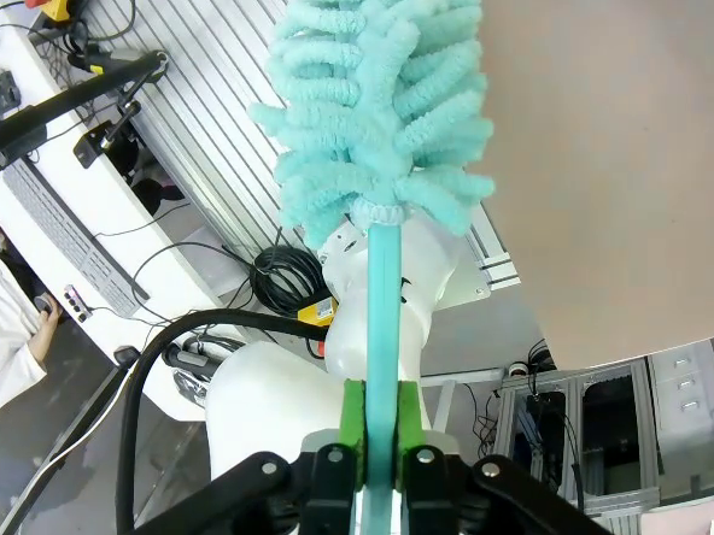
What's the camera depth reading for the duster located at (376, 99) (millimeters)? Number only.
104
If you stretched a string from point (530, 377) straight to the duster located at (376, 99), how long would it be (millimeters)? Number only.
1707
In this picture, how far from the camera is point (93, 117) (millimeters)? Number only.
605
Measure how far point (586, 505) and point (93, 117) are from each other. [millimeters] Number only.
1547
